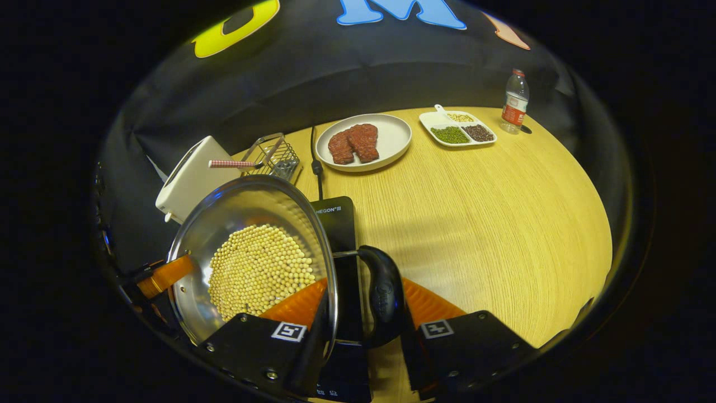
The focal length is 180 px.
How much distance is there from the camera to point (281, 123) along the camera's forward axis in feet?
1.48

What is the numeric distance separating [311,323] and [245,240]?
0.632 ft

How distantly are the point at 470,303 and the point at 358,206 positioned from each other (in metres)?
0.23

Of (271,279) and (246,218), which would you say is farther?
(246,218)

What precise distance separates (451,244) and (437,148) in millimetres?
223

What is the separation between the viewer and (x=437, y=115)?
368 mm

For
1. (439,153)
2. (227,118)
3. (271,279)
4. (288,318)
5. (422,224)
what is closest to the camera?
(288,318)

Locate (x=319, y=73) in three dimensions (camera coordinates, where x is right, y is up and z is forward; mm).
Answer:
(-98, 374, 322)

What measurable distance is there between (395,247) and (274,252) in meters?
0.16

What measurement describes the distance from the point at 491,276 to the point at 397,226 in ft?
0.52

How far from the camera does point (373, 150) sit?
0.33 m

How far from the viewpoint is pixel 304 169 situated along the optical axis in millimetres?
363

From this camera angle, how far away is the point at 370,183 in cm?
30.7

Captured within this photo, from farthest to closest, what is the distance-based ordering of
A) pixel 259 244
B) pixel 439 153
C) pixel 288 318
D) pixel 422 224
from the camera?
pixel 439 153, pixel 422 224, pixel 259 244, pixel 288 318

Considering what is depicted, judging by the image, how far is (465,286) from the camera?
0.566 ft

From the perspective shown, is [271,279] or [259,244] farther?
[259,244]

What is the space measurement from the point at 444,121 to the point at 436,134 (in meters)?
0.07

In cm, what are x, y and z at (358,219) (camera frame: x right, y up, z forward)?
(-0.1, -2.3, 27.1)

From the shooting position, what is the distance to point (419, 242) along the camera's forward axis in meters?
0.23

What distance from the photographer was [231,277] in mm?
179

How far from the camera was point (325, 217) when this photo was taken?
21.5 cm

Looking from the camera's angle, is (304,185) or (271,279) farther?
(304,185)

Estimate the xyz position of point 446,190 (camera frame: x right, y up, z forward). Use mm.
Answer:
(140, 28, 262)
